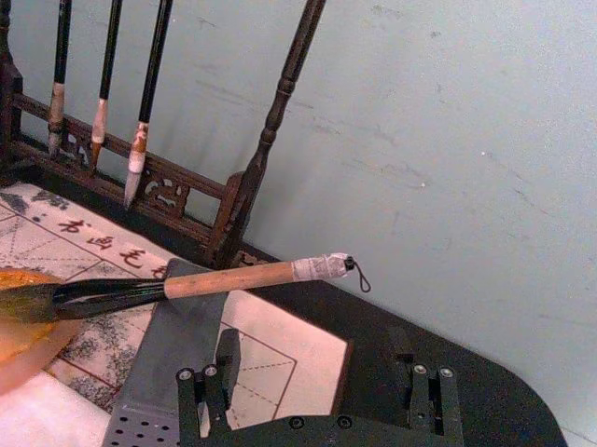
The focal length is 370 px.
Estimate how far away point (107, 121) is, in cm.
46.2
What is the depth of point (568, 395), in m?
0.422
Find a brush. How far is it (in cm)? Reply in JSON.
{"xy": [35, 303], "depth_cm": 21.2}
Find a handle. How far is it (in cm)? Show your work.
Location: (326, 265)
Endpoints: (165, 290), (349, 263)
Apparent span = sqrt((349 - 165)^2 + (290 - 263)^2) = 186 px
True span: about 11.3 cm
Depth = focal length * true span / apparent span = 370 * 11.3 / 186 = 22.5 cm
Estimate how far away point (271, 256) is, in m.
0.454
